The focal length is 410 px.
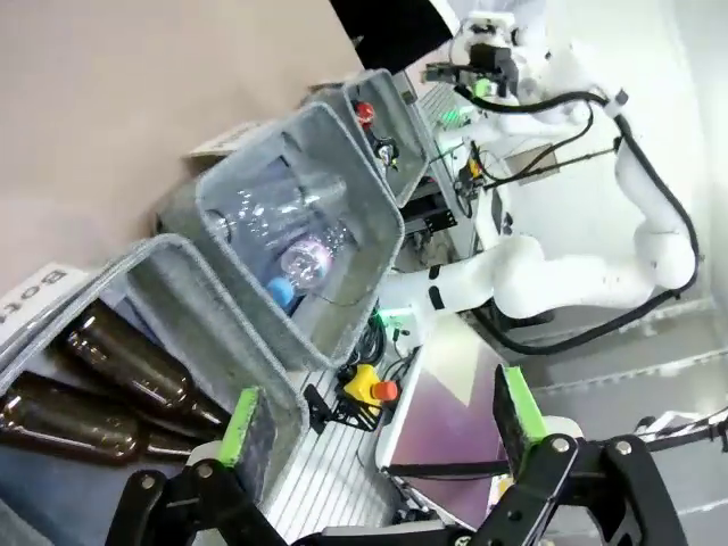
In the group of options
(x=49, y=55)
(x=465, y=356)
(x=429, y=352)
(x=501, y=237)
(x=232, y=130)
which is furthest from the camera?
(x=501, y=237)

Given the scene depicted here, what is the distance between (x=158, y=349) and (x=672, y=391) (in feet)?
10.78

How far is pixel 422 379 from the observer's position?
39.45 inches

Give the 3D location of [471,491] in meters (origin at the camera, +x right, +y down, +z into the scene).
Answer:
(0.264, 0.528, 0.909)

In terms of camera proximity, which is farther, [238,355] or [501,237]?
[501,237]

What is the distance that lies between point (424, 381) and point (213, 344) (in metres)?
0.73

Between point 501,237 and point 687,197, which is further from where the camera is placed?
point 687,197

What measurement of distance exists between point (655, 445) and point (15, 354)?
0.72 meters

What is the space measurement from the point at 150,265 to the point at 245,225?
0.17 m

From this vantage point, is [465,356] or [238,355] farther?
[465,356]

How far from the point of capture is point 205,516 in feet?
0.28

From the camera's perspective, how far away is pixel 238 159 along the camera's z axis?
0.37m

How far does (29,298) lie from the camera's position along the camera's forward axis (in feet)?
0.70

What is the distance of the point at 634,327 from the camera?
2.98 meters

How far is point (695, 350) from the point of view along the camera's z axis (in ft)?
8.10

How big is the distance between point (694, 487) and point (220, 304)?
6.987 ft

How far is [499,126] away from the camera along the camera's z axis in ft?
5.55

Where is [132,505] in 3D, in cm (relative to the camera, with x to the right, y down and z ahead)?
(-5.8, 5.6, 8.0)

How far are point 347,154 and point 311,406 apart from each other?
437 millimetres

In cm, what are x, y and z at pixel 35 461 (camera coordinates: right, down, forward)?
(-24.0, 13.3, 20.9)

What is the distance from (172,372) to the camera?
0.29 m

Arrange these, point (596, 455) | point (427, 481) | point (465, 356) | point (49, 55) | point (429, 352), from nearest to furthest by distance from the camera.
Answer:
point (596, 455) < point (49, 55) < point (427, 481) < point (429, 352) < point (465, 356)

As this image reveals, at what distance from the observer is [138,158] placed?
1.164 ft
